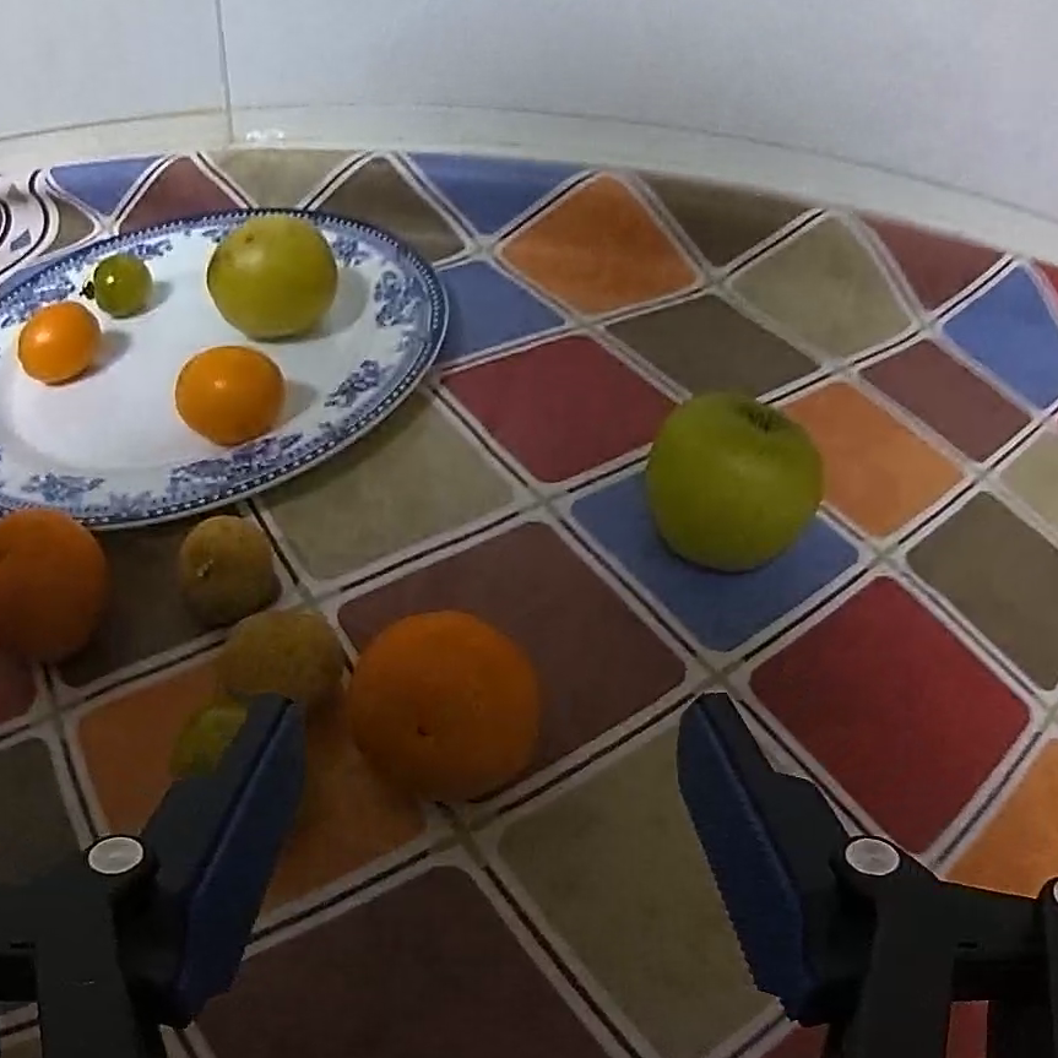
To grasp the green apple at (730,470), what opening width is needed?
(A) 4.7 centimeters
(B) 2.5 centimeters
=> A
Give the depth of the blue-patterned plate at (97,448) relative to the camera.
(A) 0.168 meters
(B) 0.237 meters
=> B
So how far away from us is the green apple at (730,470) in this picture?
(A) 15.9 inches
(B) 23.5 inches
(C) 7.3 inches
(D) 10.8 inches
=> C
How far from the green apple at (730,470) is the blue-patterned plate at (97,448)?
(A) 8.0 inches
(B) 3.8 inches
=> A
